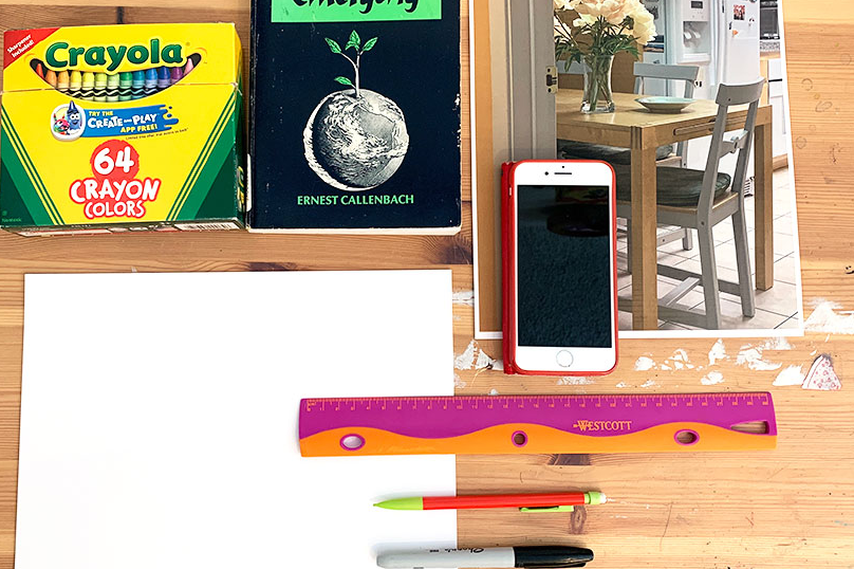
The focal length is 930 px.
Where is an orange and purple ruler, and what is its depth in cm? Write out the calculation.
Location: (536, 422)
Endpoints: (299, 426), (773, 422)
Apparent size = sqrt((773 - 299)^2 + (426 - 422)^2) = 474 px
Physical size ≈ 29.8 cm
Distance from the camera = focal length * physical size / apparent size = 930 * 29.8 / 474 = 58.5 cm
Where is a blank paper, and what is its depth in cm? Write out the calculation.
Location: (222, 442)
Endpoints: (19, 471), (450, 391)
Apparent size = sqrt((450 - 19)^2 + (471 - 391)^2) = 438 px
Physical size ≈ 27.7 cm
Distance from the camera = focal length * physical size / apparent size = 930 * 27.7 / 438 = 58.8 cm
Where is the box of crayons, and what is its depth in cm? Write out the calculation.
Location: (122, 129)
Endpoints: (1, 142), (240, 116)
Apparent size = sqrt((240 - 1)^2 + (142 - 116)^2) = 240 px
Physical size ≈ 14.8 cm
Distance from the camera = focal length * physical size / apparent size = 930 * 14.8 / 240 = 57.4 cm
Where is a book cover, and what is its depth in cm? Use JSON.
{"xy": [356, 78], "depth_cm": 59.5}
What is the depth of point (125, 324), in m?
0.597
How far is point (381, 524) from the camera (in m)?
0.577
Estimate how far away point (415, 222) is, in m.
0.585
